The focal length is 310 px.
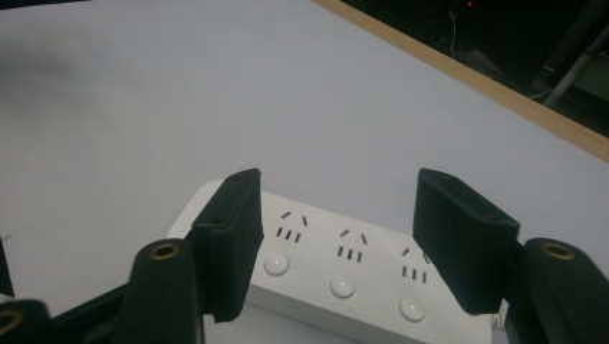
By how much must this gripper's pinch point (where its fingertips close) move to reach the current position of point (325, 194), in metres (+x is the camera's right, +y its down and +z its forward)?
(0.010, 0.013, 0.158)

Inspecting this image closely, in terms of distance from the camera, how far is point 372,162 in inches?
11.97

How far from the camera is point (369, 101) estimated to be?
1.237 feet

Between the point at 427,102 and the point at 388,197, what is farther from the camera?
the point at 427,102

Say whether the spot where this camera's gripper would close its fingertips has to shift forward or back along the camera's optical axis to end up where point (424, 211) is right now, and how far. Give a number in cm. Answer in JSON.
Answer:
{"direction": "back", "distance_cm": 1.8}

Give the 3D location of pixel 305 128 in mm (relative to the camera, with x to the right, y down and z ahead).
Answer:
(1, -46, 329)

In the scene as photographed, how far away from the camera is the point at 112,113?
312 millimetres

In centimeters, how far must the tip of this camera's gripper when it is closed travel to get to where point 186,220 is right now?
12.8

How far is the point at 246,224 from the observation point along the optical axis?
0.080 metres

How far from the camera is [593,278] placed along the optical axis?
5.7 centimetres

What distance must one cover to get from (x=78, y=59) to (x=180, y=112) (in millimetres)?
166

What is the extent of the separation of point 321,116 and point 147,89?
0.195m

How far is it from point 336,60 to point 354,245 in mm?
312

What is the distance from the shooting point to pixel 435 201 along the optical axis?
0.089m

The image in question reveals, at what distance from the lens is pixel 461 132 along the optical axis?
1.160 feet

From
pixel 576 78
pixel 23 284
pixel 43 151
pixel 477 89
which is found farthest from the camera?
pixel 576 78

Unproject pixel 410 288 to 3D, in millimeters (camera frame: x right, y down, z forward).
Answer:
(64, 70, 187)

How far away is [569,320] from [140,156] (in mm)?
298

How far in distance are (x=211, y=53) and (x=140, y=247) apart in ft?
0.945

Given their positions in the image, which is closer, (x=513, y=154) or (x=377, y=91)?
(x=513, y=154)

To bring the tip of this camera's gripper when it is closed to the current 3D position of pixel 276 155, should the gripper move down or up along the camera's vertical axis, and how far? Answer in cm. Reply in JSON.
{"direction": "up", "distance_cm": 2.2}

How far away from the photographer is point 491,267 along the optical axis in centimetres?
7.2

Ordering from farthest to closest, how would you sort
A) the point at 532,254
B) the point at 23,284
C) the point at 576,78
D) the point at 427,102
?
the point at 576,78 → the point at 427,102 → the point at 23,284 → the point at 532,254

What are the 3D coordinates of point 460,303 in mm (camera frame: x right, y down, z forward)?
(40, 33, 79)

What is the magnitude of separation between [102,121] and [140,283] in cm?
30.6

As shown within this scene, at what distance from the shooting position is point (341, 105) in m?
0.364

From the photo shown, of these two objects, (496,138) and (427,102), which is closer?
(496,138)
